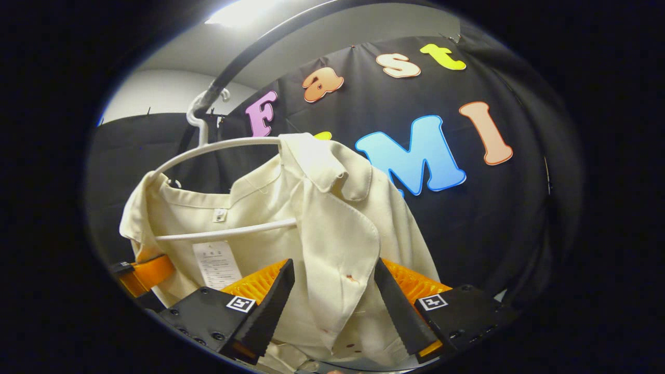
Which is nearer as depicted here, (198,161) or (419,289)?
(419,289)

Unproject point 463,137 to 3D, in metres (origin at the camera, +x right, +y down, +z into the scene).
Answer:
(0.491, -0.228, 0.453)

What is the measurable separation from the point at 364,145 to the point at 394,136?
11.8 centimetres

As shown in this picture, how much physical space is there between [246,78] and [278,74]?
412mm

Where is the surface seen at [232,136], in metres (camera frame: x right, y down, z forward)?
(-0.660, -0.406, 0.888)

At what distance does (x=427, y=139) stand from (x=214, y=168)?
1230 millimetres

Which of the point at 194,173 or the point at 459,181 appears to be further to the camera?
the point at 194,173

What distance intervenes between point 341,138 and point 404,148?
0.255m

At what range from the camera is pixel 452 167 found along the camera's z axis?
1.583 ft

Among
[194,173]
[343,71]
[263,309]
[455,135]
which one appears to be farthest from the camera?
[194,173]

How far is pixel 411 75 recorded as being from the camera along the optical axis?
49.2cm

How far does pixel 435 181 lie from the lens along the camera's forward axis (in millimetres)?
514

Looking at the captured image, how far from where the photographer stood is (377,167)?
58.7 centimetres

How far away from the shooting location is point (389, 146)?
0.561m

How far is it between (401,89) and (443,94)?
7.37 inches

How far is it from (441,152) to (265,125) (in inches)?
34.15

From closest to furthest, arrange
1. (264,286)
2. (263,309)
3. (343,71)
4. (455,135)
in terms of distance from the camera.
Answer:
(263,309) < (264,286) < (455,135) < (343,71)

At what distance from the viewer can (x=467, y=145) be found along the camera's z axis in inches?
17.76

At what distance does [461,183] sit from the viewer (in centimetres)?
47.6

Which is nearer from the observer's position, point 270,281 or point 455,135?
point 270,281

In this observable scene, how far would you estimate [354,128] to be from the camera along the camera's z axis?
61.8cm

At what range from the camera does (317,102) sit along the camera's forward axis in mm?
677

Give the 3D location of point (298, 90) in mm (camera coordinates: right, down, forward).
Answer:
(-184, -602, 710)
